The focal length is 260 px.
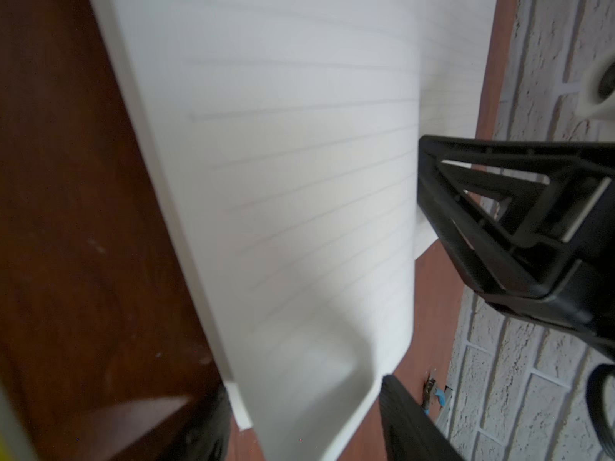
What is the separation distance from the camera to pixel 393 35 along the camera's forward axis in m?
0.081

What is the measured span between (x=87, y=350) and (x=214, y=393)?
3.7 centimetres

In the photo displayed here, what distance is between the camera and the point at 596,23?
11.93 inches

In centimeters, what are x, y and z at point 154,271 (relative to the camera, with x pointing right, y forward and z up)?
(-4.1, 7.0, -1.0)

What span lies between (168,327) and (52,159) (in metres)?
0.048

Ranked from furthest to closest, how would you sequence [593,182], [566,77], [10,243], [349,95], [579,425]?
1. [579,425]
2. [566,77]
3. [593,182]
4. [349,95]
5. [10,243]

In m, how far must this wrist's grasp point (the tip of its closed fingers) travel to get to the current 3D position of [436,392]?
0.349

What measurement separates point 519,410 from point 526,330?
0.439 feet

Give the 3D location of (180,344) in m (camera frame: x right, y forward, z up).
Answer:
(-0.039, 0.080, -0.033)

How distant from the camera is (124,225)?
64 mm

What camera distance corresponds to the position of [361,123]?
0.251 ft

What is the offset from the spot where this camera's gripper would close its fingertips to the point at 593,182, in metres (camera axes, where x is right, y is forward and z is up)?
(0.118, 0.012, 0.071)

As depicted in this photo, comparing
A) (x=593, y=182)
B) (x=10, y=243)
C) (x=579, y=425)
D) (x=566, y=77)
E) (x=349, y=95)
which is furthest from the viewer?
(x=579, y=425)

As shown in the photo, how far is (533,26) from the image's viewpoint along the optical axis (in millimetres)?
341

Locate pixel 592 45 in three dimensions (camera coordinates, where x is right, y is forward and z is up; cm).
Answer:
(34.1, 30.7, 20.7)

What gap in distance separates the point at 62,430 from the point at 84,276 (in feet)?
0.120

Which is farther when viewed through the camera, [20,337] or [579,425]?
[579,425]

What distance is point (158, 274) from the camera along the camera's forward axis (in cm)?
7.1

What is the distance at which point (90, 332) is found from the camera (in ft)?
0.207

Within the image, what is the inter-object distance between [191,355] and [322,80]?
0.086 meters

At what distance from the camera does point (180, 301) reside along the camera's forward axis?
0.253 feet

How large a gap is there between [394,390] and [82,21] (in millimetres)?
113

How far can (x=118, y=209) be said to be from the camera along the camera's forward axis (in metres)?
0.062

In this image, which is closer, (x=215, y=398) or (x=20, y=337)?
(x=20, y=337)

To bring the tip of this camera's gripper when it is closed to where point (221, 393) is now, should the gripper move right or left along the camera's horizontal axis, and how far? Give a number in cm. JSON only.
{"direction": "left", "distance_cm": 2.9}

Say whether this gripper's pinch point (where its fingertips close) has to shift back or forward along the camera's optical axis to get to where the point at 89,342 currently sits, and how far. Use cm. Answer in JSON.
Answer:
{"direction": "back", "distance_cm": 3.1}

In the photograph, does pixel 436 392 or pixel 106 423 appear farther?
pixel 436 392
